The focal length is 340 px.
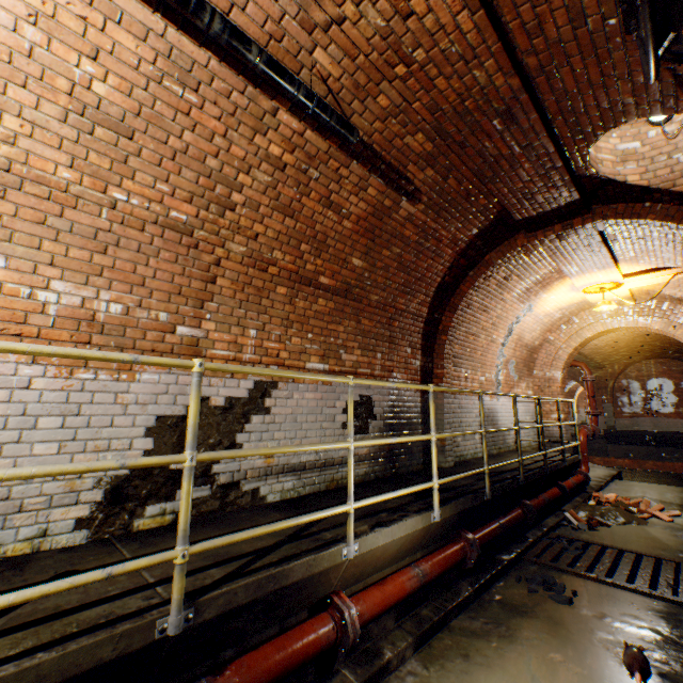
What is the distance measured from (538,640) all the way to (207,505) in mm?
3173

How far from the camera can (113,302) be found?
9.36ft

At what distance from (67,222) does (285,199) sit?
1898 millimetres

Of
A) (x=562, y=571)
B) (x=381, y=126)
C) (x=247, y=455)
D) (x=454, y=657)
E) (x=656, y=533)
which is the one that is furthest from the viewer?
(x=656, y=533)

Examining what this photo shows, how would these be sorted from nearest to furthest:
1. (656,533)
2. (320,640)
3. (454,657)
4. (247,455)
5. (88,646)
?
(88,646)
(247,455)
(320,640)
(454,657)
(656,533)

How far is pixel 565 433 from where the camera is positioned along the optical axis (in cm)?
985

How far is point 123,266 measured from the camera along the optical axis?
2.89 meters

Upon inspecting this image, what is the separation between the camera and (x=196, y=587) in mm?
1902

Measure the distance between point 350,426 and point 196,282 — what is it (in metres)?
2.03

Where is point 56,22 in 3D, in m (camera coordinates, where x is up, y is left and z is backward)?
(2.02, 1.81, -2.16)

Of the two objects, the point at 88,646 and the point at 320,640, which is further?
the point at 320,640

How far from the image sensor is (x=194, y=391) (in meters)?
1.88

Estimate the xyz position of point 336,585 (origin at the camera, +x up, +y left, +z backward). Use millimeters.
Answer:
(-1880, 37, -2633)

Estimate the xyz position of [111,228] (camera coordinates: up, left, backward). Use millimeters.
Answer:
(925, 1889, -2805)

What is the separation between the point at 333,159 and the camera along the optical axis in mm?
3568

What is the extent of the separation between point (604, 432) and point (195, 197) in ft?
82.9

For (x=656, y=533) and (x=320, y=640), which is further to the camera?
(x=656, y=533)

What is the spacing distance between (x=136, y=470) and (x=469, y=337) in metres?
6.39

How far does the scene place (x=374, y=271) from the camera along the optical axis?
486 centimetres

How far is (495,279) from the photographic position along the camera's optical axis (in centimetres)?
667

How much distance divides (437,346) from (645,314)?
21.5 ft

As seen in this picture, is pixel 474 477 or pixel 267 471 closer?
pixel 267 471

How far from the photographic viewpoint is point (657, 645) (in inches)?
115
